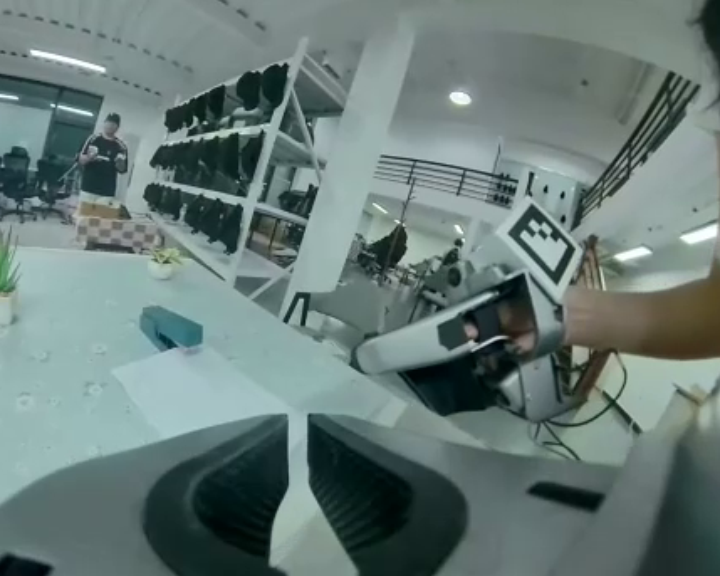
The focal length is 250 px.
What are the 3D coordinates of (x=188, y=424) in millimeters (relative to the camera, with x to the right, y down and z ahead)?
(-171, 147, 205)

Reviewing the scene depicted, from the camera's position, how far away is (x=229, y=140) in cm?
123.1

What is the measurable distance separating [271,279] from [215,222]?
1.678ft

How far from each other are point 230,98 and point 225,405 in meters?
2.112

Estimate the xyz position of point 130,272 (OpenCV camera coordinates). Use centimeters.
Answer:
(-54.1, -3.8, 44.4)

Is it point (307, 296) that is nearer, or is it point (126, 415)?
point (126, 415)

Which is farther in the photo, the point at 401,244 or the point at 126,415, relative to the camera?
the point at 401,244

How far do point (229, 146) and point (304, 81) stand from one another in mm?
626

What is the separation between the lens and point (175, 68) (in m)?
2.475

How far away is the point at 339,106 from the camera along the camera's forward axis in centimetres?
154.7

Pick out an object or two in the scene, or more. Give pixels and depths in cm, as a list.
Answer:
- stapler (170, 331): 27.4 cm
- paper (193, 388): 25.3 cm

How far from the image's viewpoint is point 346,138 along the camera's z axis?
147.7 cm

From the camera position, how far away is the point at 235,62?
2.432 metres

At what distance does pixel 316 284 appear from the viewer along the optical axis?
1623 millimetres

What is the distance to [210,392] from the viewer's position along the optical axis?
10.33 inches

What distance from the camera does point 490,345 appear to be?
0.613ft

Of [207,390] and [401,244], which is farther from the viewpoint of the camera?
[401,244]

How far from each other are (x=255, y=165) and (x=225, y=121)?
796 millimetres
